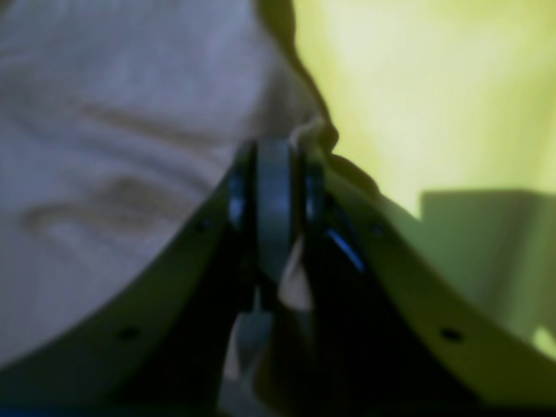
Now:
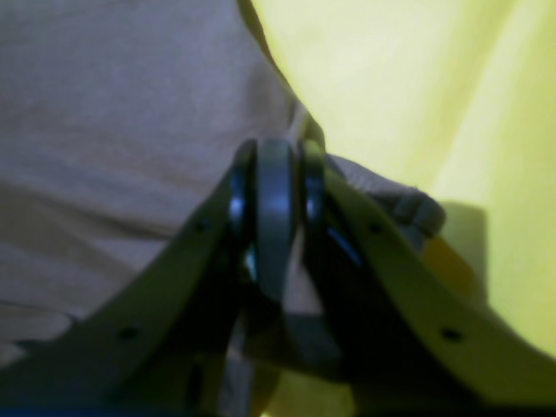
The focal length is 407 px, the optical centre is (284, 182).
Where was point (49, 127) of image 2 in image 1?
hidden
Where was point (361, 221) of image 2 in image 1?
on the gripper
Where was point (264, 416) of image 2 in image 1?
out of view
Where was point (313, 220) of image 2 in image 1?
on the gripper
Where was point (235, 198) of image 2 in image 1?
on the gripper
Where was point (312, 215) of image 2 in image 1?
on the gripper
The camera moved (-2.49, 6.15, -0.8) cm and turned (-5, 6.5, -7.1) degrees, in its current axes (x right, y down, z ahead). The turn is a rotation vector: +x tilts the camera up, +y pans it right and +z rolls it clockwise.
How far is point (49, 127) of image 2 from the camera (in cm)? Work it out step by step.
In image 1: hidden, so can't triangulate
Depth ≈ 14.3 cm
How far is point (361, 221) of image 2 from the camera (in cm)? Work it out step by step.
In image 1: it moves with the camera, so can't triangulate
Depth ≈ 8.5 cm
